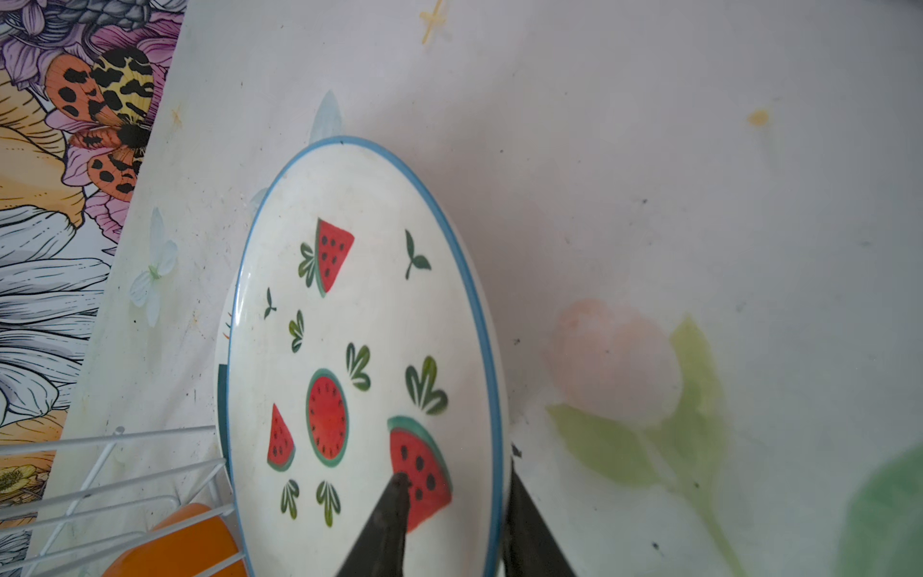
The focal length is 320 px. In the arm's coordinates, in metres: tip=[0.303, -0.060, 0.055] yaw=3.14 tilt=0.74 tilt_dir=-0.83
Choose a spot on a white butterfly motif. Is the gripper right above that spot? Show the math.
White butterfly motif: pixel (145, 287)
Where the gripper would land: (507, 441)
Gap right in the picture ≈ -0.398 m
Gap up in the picture ≈ 0.084 m
Picture right, in the arm's axes = (cos(yaw), sin(yaw)) = (cos(3.14), sin(3.14)) = (-1.000, 0.002)
Picture up, in the arm's axes = (-sin(yaw), cos(yaw)) = (-0.002, -1.000)
Move = gap right × picture right + gap up × picture up = -0.398 × (-1.000, 0.002) + 0.084 × (-0.002, -1.000) = (0.398, -0.085) m
Goal = tip + move = (0.303, -0.060) + (0.398, -0.085) = (0.701, -0.145) m
Distance to move = √(0.398² + (-0.085)²) = 0.407 m
Lined up (within 0.02 m)? 0.407 ≥ 0.02, so no
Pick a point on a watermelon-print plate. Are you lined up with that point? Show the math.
Watermelon-print plate: pixel (367, 391)
Where the gripper would land: (507, 441)
Gap right in the picture ≈ -0.057 m
Gap up in the picture ≈ 0.018 m
Picture right, in the arm's axes = (cos(yaw), sin(yaw)) = (cos(3.14), sin(3.14)) = (-1.000, 0.002)
Picture up, in the arm's axes = (-sin(yaw), cos(yaw)) = (-0.002, -1.000)
Move = gap right × picture right + gap up × picture up = -0.057 × (-1.000, 0.002) + 0.018 × (-0.002, -1.000) = (0.057, -0.018) m
Goal = tip + move = (0.303, -0.060) + (0.057, -0.018) = (0.360, -0.078) m
Distance to move = √(0.057² + (-0.018)²) = 0.060 m
Lined up (within 0.02 m)? 0.060 ≥ 0.02, so no
